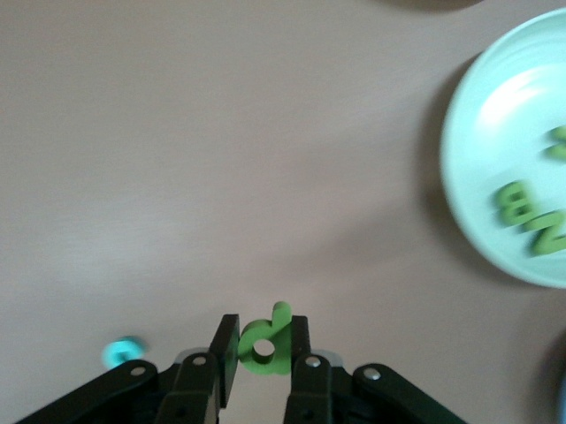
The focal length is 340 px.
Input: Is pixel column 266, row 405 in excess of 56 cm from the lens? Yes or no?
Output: no
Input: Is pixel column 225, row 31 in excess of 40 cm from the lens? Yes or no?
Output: no
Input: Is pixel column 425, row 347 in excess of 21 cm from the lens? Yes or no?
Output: yes
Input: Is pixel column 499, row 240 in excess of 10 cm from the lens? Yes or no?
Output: yes
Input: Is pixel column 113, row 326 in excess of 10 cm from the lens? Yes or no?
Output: yes
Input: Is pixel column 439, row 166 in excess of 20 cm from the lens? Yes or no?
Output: yes
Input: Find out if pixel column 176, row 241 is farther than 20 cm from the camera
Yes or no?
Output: yes
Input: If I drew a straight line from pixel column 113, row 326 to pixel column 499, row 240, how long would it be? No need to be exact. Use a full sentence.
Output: The real-world distance between pixel column 113, row 326 and pixel column 499, row 240 is approximately 31 cm.
